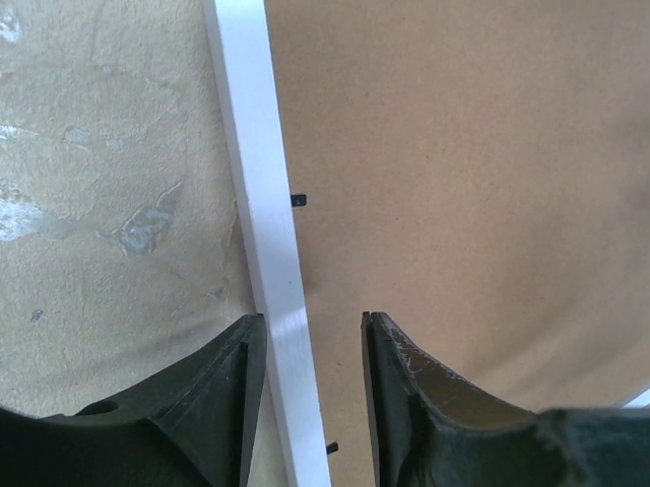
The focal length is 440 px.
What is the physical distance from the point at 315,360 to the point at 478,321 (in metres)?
0.093

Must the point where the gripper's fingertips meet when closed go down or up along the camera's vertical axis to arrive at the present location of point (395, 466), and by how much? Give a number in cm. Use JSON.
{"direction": "down", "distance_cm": 1.7}

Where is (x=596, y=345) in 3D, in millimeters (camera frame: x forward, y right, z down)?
(281, 180, 68)

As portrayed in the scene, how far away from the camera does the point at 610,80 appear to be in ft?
0.741

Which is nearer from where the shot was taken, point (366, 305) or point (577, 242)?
point (366, 305)

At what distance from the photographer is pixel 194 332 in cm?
16.1

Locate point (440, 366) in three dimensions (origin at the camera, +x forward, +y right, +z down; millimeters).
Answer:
(97, 26, 28)

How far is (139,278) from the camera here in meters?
0.148

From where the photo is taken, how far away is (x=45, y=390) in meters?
0.142

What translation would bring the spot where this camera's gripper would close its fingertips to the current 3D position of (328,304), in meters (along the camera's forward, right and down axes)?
(0.030, 0.005, -0.001)

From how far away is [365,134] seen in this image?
0.168 metres

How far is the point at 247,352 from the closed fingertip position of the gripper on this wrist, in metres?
0.041

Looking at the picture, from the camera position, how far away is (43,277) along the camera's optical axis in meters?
0.135

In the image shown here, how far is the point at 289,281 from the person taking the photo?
0.165m

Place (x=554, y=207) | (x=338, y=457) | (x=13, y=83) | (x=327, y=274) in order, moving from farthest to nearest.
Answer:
(x=554, y=207) > (x=338, y=457) > (x=327, y=274) > (x=13, y=83)

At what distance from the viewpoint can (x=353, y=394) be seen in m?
0.194

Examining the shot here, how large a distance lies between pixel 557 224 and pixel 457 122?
0.308 feet

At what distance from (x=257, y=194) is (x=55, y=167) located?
2.38 inches

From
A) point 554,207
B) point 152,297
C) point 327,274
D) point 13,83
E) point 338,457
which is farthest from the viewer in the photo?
point 554,207

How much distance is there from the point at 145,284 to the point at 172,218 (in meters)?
0.024

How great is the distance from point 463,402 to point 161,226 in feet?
0.367

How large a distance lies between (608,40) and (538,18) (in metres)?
0.055

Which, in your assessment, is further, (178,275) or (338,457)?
(338,457)

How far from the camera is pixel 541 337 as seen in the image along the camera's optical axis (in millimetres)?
250

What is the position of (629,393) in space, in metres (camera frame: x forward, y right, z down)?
(0.318, 0.230, 0.113)

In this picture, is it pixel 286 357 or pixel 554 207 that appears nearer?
pixel 286 357

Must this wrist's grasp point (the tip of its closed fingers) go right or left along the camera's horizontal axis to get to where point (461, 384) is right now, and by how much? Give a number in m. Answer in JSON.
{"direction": "right", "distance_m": 0.031}
